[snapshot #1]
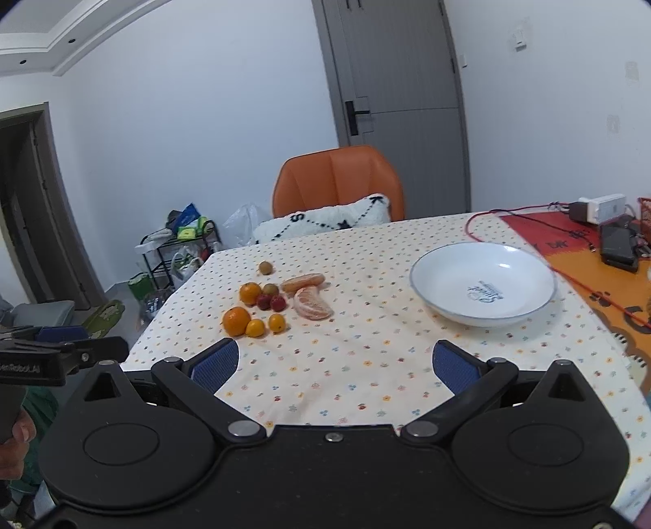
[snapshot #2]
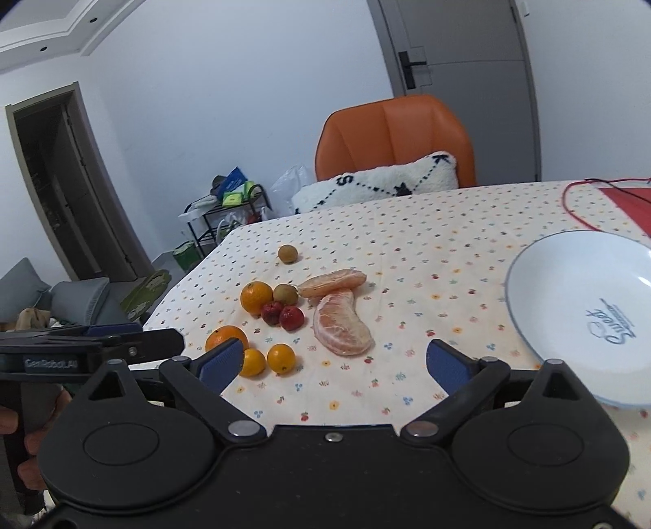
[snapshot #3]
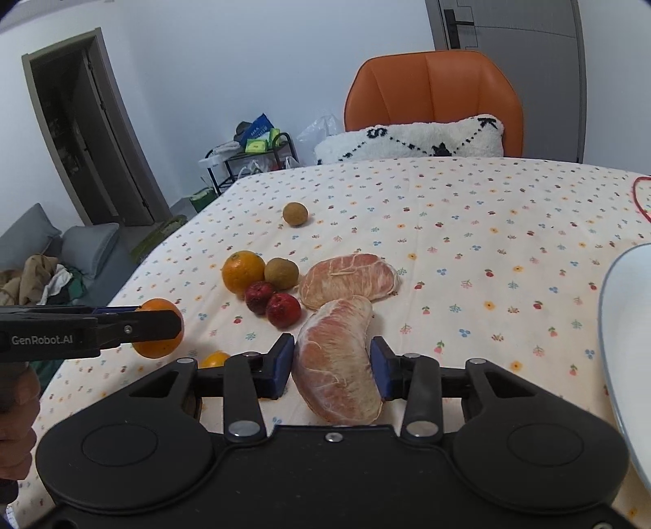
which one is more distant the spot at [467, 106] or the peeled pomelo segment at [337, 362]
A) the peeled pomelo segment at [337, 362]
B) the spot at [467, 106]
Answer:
B) the spot at [467, 106]
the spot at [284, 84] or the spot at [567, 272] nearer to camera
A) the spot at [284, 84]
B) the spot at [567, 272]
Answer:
B) the spot at [567, 272]
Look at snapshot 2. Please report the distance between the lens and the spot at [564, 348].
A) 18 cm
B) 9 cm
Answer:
A) 18 cm
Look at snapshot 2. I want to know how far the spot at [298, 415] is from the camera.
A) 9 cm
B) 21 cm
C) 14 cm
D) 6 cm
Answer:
B) 21 cm
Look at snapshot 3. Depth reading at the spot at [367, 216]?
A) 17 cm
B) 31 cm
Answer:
B) 31 cm
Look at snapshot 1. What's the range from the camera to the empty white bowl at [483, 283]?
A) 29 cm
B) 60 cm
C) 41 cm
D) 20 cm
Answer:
C) 41 cm
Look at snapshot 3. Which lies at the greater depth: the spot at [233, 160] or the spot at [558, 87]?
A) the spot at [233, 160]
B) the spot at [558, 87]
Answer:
A) the spot at [233, 160]
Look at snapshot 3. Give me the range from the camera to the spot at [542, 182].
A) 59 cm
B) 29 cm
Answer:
B) 29 cm
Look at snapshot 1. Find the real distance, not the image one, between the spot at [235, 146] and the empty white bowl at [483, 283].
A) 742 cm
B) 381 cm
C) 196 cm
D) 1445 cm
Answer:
C) 196 cm
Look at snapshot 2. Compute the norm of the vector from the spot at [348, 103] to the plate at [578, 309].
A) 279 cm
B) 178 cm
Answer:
B) 178 cm
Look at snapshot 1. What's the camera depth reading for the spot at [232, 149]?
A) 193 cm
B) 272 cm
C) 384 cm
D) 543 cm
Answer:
A) 193 cm
